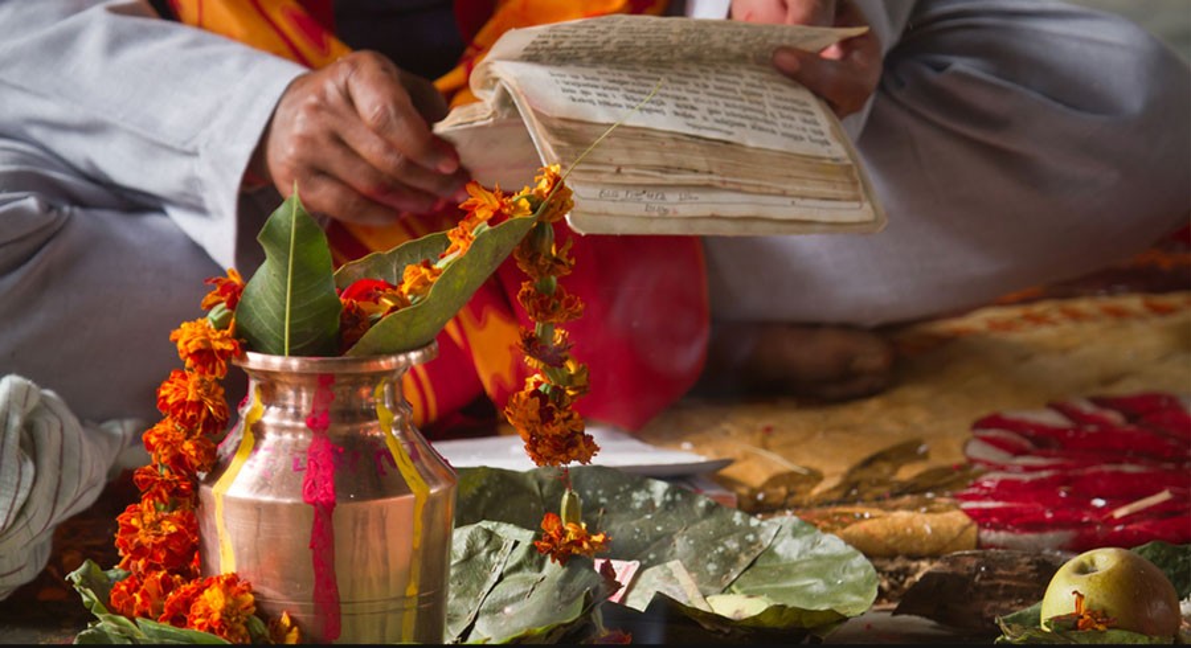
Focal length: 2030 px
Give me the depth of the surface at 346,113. 1.37 m
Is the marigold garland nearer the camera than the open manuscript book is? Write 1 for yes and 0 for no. 1
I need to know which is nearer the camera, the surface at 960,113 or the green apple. The green apple
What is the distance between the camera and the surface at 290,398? 0.95 m
